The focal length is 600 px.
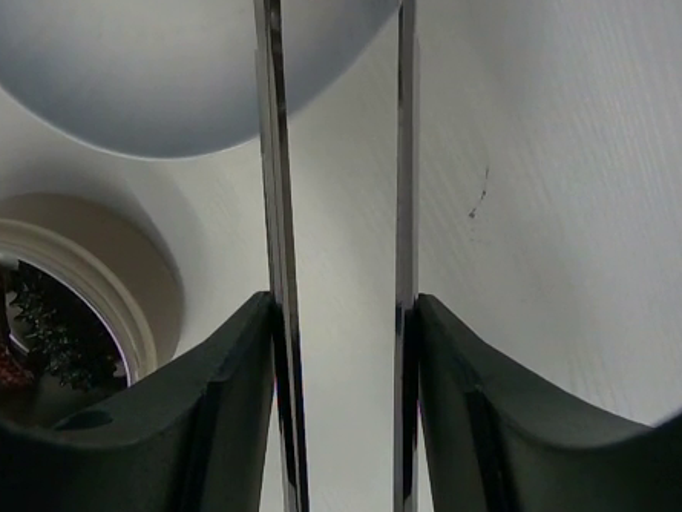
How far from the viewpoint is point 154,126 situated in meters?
0.229

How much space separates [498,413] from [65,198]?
250 millimetres

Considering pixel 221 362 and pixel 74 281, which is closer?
pixel 221 362

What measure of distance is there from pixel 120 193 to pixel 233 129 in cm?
8.4

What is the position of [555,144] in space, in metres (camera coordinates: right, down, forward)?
(0.085, -0.044, 0.234)

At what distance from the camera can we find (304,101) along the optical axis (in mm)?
209

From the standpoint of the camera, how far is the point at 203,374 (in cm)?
9.3

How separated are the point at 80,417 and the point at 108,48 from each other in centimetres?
19.3

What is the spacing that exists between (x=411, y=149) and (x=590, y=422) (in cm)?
18.4

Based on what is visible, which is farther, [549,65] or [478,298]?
[478,298]

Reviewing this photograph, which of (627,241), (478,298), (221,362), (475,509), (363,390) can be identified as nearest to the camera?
(475,509)

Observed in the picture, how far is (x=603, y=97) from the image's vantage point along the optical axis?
0.733ft

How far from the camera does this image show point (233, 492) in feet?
0.318

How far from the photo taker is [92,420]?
0.242 ft

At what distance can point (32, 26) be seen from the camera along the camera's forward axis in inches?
8.82

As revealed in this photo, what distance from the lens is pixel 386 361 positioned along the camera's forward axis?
0.296 meters

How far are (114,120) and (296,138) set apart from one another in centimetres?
7.2

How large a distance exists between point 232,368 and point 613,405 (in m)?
0.249

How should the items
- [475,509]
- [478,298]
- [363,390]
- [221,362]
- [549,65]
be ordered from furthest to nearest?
1. [363,390]
2. [478,298]
3. [549,65]
4. [221,362]
5. [475,509]

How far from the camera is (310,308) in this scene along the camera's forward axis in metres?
0.288

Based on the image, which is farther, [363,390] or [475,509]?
[363,390]

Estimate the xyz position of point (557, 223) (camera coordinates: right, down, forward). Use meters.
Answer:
(0.091, -0.014, 0.250)

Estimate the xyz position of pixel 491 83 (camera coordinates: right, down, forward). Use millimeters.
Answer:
(58, -66, 227)
